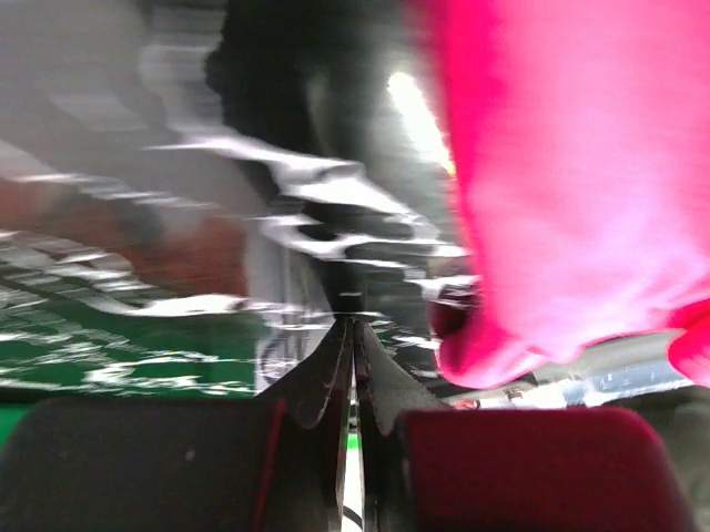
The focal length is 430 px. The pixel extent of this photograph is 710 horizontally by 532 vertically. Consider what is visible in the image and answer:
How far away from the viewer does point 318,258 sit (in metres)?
0.103

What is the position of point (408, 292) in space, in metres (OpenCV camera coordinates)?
(0.016, 0.007, 0.132)

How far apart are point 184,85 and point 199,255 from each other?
0.151 ft

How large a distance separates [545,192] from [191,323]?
0.104m

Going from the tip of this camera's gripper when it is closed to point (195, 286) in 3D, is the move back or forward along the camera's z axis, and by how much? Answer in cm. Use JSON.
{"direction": "back", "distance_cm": 4.3}

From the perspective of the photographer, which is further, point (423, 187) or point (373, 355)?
point (373, 355)

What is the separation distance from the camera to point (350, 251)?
3.98 inches

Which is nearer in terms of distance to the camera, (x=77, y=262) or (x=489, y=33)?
(x=489, y=33)

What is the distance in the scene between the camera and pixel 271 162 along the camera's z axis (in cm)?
6.9

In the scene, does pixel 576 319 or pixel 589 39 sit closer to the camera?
pixel 589 39

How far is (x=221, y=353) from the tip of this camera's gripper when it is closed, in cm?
5.2

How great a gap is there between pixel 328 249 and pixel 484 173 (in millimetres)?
45

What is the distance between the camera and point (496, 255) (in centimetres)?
8.3

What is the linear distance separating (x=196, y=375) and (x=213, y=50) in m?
0.167

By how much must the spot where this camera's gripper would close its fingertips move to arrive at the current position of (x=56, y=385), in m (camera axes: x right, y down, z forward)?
(-0.119, 0.027, 0.023)

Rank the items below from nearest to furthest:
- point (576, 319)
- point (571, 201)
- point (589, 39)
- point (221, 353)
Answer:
point (589, 39)
point (571, 201)
point (576, 319)
point (221, 353)

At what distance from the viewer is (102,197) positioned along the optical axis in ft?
0.232

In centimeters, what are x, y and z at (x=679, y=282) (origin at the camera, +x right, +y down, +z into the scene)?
(8.4, 0.3, 11.1)

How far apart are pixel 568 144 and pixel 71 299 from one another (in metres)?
0.111

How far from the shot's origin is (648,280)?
0.108 metres

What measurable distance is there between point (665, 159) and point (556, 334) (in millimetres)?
56

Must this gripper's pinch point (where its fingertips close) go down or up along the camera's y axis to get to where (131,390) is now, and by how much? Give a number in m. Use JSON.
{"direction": "down", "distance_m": 0.037}

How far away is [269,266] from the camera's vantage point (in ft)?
0.336

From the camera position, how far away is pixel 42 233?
0.077m

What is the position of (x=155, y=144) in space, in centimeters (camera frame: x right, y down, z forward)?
(-2.9, -1.8, 6.1)

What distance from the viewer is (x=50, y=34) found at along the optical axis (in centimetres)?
4.5

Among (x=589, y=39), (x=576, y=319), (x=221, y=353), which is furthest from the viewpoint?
(x=221, y=353)
